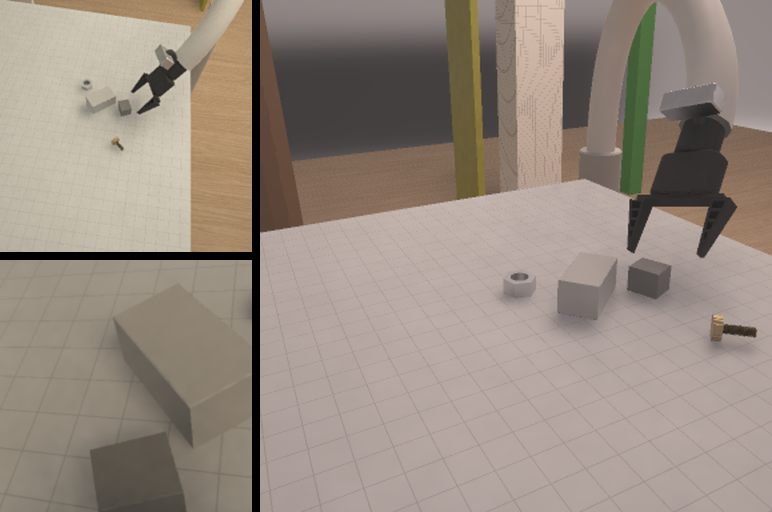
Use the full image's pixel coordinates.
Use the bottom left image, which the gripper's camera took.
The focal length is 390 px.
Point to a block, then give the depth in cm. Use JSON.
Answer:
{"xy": [137, 484], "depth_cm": 16.0}

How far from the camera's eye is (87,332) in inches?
10.61

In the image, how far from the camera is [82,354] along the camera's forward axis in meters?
0.257

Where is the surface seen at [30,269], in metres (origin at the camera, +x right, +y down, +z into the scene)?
(-0.083, -0.101, 0.334)

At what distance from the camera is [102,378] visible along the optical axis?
240mm

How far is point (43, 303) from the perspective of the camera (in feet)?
0.983

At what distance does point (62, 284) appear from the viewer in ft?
1.020

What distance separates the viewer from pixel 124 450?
0.171 m

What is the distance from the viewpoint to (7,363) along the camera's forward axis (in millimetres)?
265

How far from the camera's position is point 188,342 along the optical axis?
19.4cm
